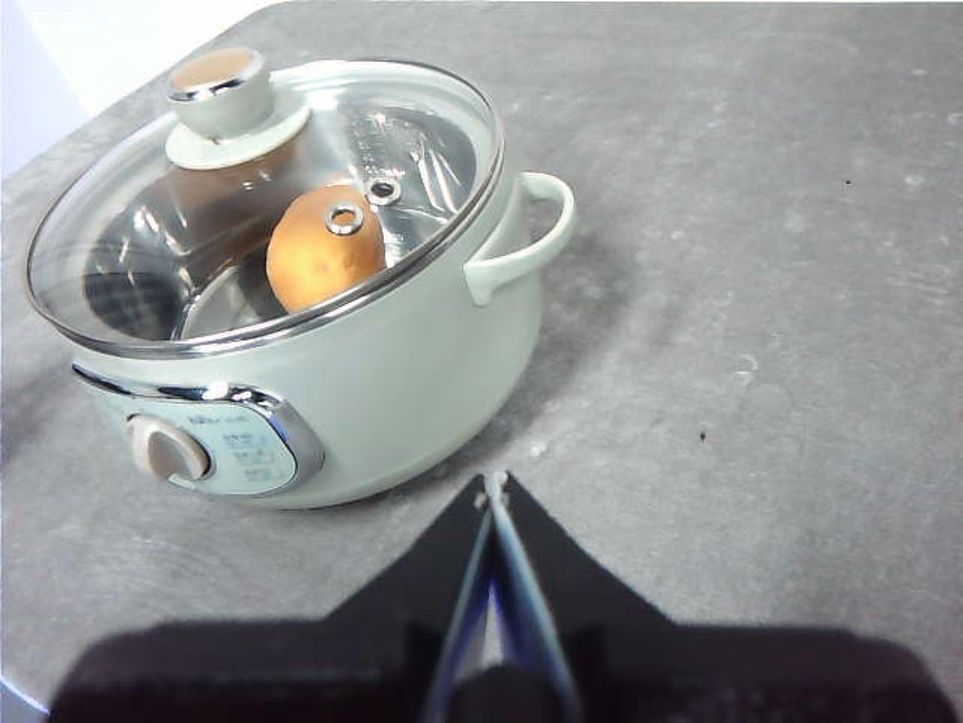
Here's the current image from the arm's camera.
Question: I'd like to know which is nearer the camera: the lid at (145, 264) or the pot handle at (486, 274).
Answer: pot handle

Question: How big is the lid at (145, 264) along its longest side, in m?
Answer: 0.24

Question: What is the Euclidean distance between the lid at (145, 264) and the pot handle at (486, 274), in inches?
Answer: 9

